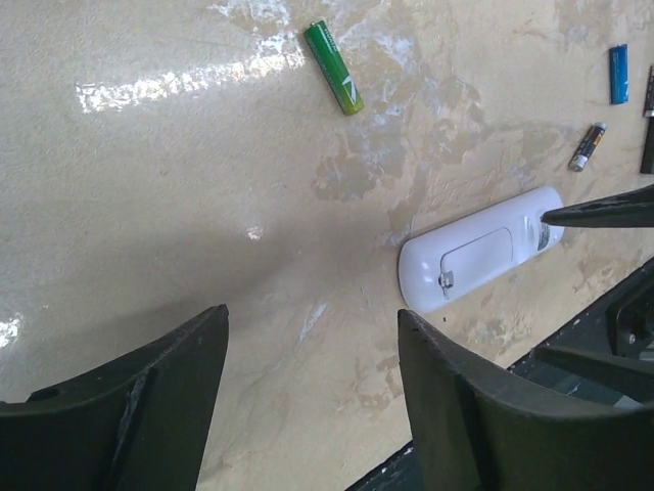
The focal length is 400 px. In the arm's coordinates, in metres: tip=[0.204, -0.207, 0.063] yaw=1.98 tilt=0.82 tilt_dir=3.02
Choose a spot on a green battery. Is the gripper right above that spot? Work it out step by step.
Green battery: at (319, 38)
Spot straight below the gripper: (263, 283)
Offset right in the picture ≈ 0.023 m
Offset up in the picture ≈ 0.112 m
Picture right, in the arm's axes = (cos(yaw), sin(yaw)) = (cos(1.98), sin(1.98)) = (-0.398, 0.917)
Picture up, in the arm's axes = (-sin(yaw), cos(yaw)) = (-0.917, -0.398)
Move = offset right × picture right + offset up × picture up = 0.023 × (-0.398, 0.917) + 0.112 × (-0.917, -0.398) = (-0.112, -0.023) m
New position = tip + move = (0.204, -0.207) + (-0.112, -0.023) = (0.092, -0.230) m
Distance to move = √((-0.112)² + (-0.023)²) = 0.114 m
Lined up (within 0.02 m)? 0.114 ≥ 0.02, so no
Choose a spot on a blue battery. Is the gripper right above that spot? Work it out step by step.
Blue battery: at (616, 53)
Spot straight below the gripper: (263, 283)
Offset right in the picture ≈ 0.280 m
Offset up in the picture ≈ 0.148 m
Picture right, in the arm's axes = (cos(yaw), sin(yaw)) = (cos(1.98), sin(1.98)) = (-0.398, 0.917)
Picture up, in the arm's axes = (-sin(yaw), cos(yaw)) = (-0.917, -0.398)
Move = offset right × picture right + offset up × picture up = 0.280 × (-0.398, 0.917) + 0.148 × (-0.917, -0.398) = (-0.247, 0.198) m
New position = tip + move = (0.204, -0.207) + (-0.247, 0.198) = (-0.043, -0.009) m
Distance to move = √((-0.247)² + 0.198²) = 0.317 m
Lined up (within 0.02 m)? 0.317 ≥ 0.02, so no
